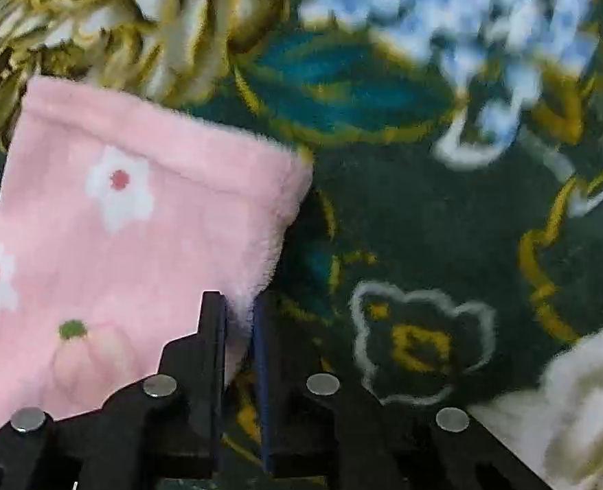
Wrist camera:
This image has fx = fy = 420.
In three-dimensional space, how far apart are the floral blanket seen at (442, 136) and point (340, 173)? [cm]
Approx. 3.9 cm.
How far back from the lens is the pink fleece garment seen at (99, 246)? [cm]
Approx. 14.7 cm.
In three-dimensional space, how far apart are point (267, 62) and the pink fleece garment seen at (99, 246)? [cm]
Approx. 9.9 cm.
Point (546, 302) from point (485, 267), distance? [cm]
Approx. 2.7 cm.
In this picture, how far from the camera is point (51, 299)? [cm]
Approx. 14.7 cm.
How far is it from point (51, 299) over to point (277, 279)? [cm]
Approx. 9.2 cm.
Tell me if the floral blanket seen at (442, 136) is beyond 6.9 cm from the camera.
Yep.
